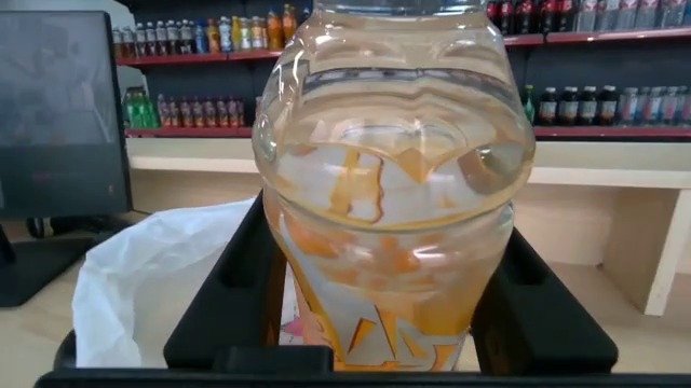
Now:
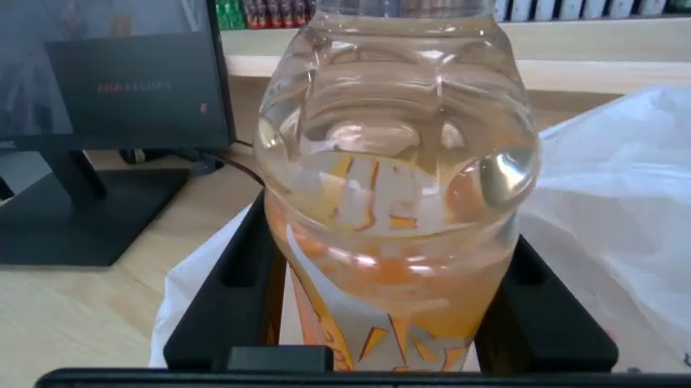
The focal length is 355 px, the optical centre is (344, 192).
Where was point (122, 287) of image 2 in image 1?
[30, 317]
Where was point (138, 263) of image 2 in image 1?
[45, 301]
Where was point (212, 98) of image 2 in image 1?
[116, 182]
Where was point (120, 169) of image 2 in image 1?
[28, 241]
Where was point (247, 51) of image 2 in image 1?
[144, 153]
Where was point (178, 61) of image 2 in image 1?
[95, 160]
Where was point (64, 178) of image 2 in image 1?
out of view
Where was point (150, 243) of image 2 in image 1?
[56, 288]
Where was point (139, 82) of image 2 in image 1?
[64, 172]
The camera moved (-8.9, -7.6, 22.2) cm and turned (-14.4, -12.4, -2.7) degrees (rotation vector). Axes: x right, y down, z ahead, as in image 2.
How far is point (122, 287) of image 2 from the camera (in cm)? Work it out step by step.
Match in image 1: (30, 317)
Lens distortion: small
Without the rotation = (30, 317) rotated by (14.4, 12.4, 2.7) degrees = (154, 202)
Disparity in y = 202 - 287 = -85 px
Pixels from centre = 202 - 192 = 10 px
Depth = (focal length × move down - pixels from centre × move ahead) / disparity = (355 × (-7.6) - 10 × 22.2) / (-85) = (-2698 - 222) / (-85) = -2920 / (-85) = 34.4 cm
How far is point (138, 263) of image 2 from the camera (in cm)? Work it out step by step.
Match in image 1: (45, 301)
Lens distortion: small
Without the rotation = (45, 301) rotated by (14.4, 12.4, 2.7) degrees = (163, 190)
Disparity in y = 190 - 263 = -73 px
Pixels from centre = 190 - 192 = -2 px
Depth = (focal length × move down - pixels from centre × move ahead) / disparity = (355 × (-7.6) - (-2) × 22.2) / (-73) = (-2698 - (-44.4)) / (-73) = -2653.6 / (-73) = 36.4 cm
